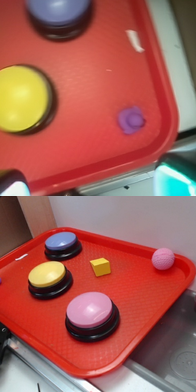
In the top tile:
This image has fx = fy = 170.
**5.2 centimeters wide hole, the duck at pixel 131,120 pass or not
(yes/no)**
Yes

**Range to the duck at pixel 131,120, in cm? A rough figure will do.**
20 centimeters

